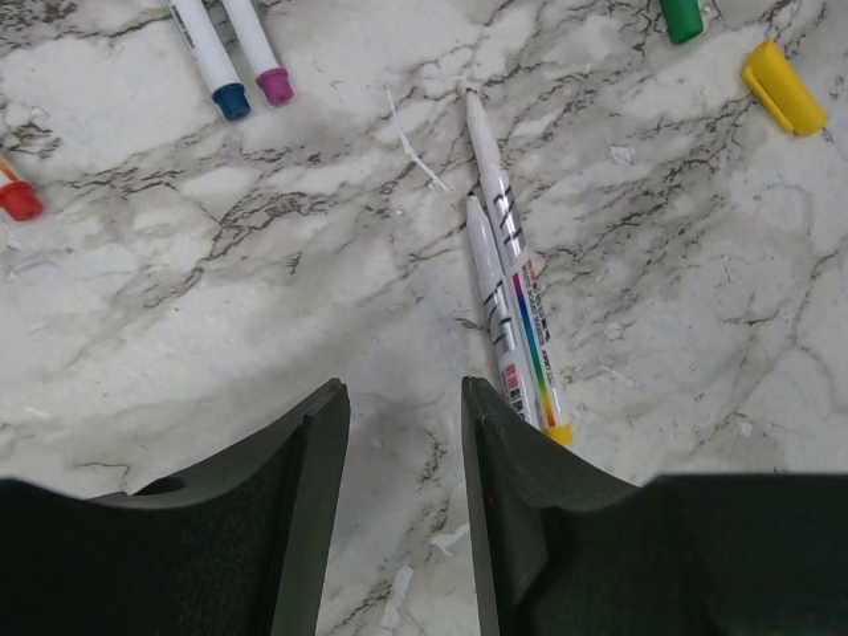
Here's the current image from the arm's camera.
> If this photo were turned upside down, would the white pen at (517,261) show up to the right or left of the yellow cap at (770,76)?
right
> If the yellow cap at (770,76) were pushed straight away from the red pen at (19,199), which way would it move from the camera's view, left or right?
right
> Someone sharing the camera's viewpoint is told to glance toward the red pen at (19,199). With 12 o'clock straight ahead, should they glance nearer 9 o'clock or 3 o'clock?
9 o'clock
